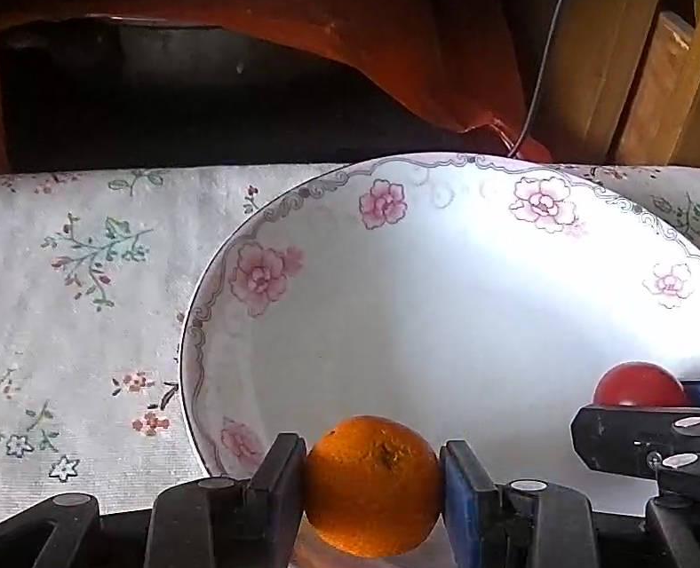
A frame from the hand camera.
The distance between the lens and point (346, 296) is 0.224 m.
distance from point (22, 550) to point (340, 150) is roughly 0.296 m
Along the camera's viewing axis, point (22, 550) is 0.081 m out.
In the depth comparison of point (696, 564) and point (340, 150), the closer one is point (696, 564).
Depth-wise, of point (457, 359) and point (139, 121), the nearer is point (457, 359).
Measured from the camera, point (587, 141) is 0.400 m away.
